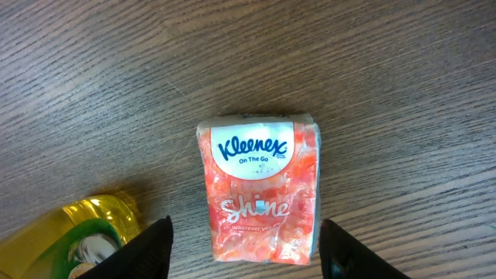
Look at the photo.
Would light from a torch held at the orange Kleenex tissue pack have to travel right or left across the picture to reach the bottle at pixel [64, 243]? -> left
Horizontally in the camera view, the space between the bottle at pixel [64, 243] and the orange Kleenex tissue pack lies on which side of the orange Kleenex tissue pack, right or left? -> left
